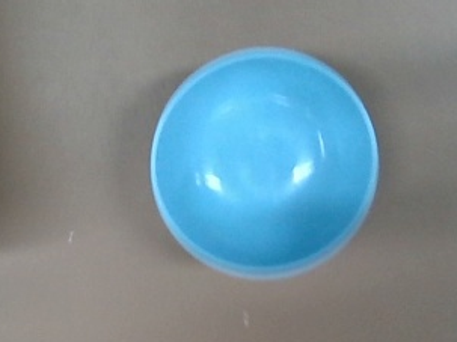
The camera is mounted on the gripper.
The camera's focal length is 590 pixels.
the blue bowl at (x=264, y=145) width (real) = 136 mm
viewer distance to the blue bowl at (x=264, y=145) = 376 mm
